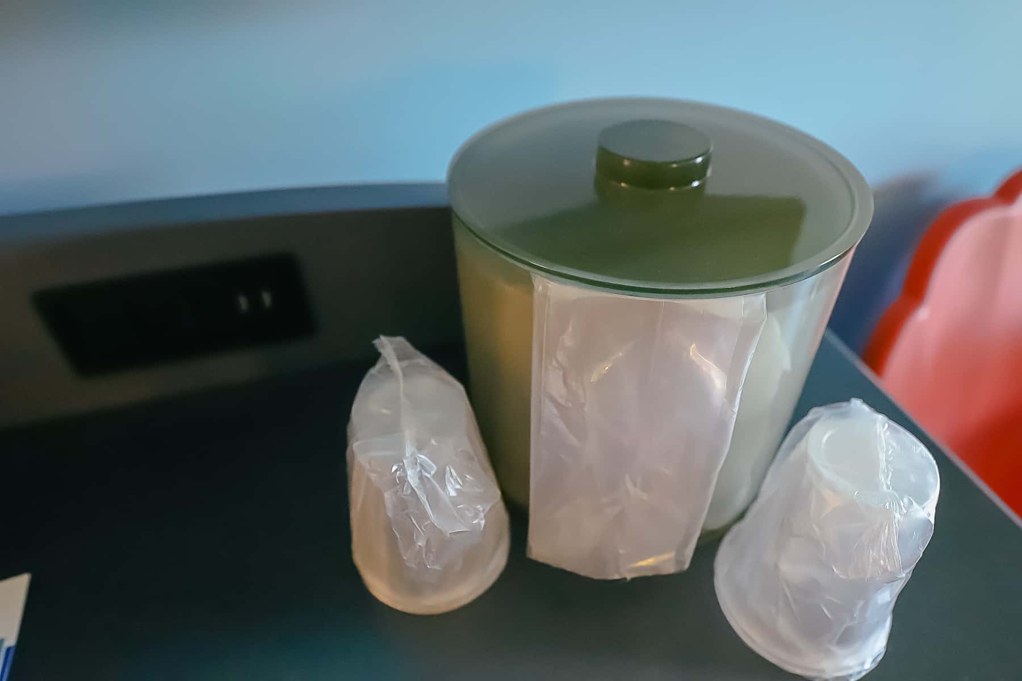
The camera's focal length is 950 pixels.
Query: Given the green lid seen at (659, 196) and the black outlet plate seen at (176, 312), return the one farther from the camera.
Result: black outlet plate
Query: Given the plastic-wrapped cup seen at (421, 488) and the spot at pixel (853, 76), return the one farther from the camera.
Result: spot at pixel (853, 76)
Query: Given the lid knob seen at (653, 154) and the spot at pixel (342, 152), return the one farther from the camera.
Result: spot at pixel (342, 152)
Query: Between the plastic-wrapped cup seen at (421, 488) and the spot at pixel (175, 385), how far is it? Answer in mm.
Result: 210
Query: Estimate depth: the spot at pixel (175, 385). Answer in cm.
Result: 54.5
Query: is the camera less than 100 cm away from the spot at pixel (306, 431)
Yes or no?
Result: yes
